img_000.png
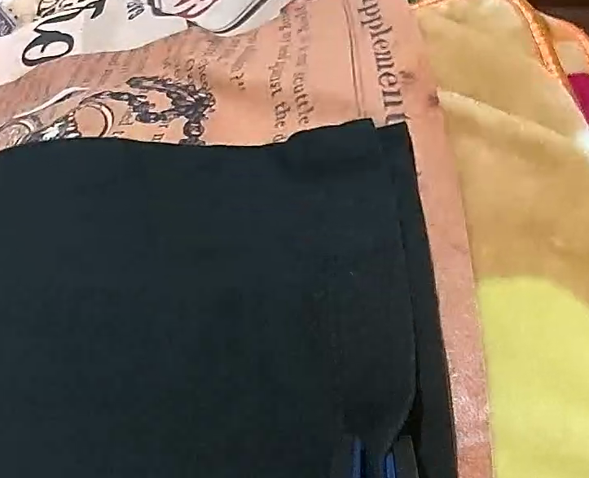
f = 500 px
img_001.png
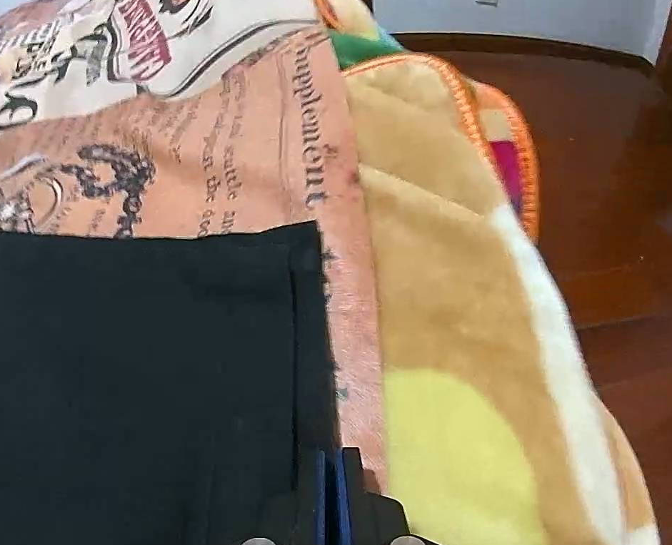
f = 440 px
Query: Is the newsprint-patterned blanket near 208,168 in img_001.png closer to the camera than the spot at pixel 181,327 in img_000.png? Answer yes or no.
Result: No.
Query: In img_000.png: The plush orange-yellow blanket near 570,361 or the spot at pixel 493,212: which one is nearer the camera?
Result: The plush orange-yellow blanket near 570,361.
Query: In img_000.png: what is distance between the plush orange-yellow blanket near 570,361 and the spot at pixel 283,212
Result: About 10.5 centimetres.
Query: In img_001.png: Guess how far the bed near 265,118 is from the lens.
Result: About 22.9 centimetres.
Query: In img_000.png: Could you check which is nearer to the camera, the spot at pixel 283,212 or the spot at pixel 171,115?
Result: The spot at pixel 283,212.
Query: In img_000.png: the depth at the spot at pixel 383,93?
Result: About 21.3 centimetres.
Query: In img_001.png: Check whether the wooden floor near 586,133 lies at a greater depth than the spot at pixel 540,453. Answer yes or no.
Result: Yes.
